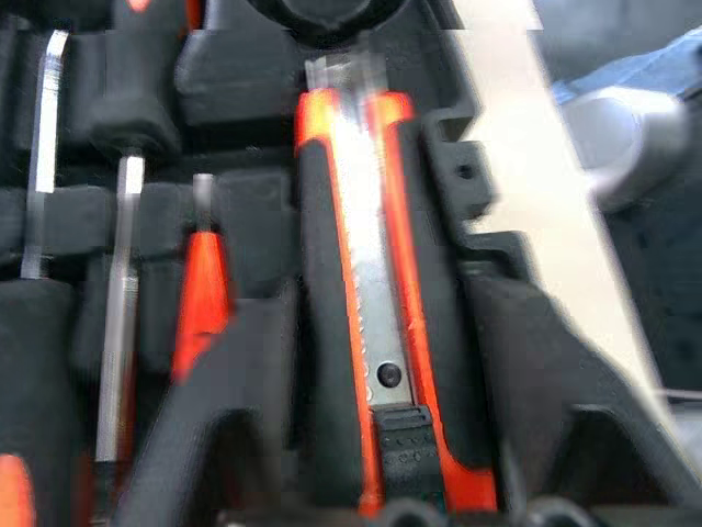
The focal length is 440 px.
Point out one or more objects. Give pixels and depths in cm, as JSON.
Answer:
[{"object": "orange-black utility knife", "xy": [369, 265], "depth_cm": 10.5}, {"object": "slim orange tester", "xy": [200, 287], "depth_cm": 9.9}]

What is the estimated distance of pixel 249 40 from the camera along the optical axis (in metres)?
0.129

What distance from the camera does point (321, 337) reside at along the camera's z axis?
98mm

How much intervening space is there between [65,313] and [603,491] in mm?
110

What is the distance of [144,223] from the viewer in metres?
0.104

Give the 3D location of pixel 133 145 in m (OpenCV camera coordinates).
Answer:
(-0.058, -0.032, 0.115)

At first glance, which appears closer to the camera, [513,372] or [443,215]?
[513,372]

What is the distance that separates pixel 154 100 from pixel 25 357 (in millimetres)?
71

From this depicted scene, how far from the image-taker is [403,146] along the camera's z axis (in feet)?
0.370

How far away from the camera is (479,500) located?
0.280 feet

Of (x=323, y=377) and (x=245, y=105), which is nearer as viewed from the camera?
(x=323, y=377)

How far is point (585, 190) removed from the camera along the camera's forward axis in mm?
142

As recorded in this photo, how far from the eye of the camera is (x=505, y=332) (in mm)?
86

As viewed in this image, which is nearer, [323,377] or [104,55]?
[323,377]

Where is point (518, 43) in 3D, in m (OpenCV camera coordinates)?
(0.064, -0.086, 0.165)

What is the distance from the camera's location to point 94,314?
98 mm

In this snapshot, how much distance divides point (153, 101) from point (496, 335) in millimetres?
105

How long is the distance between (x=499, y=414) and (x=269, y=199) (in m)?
0.072
